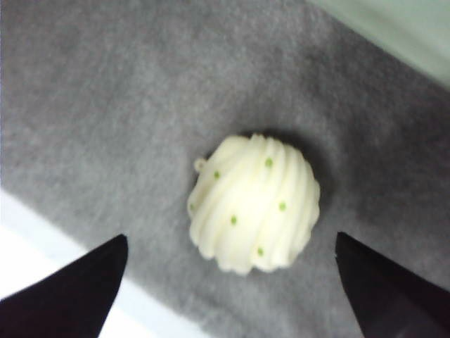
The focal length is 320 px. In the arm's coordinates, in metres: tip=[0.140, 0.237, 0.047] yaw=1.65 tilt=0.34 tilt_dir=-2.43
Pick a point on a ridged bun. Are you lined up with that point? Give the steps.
Ridged bun: at (254, 204)
Where the gripper would land: (233, 242)
Gap right in the image ≈ 0.007 m
Gap up in the image ≈ 0.015 m
Image right, in the arm's axes = (cos(yaw), sin(yaw)) = (cos(1.65), sin(1.65)) = (-0.079, 0.997)
Image up, in the arm's axes = (-sin(yaw), cos(yaw)) = (-0.997, -0.079)
Move = gap right * image right + gap up * image up = 0.007 * (-0.079, 0.997) + 0.015 * (-0.997, -0.079) = (-0.016, 0.006) m
Goal = tip + move = (0.140, 0.237) + (-0.016, 0.006) = (0.124, 0.243) m
Length of the move = sqrt((-0.016)^2 + 0.006^2) = 0.017 m
Lined up (within 0.02 m)? 0.017 < 0.02, so yes
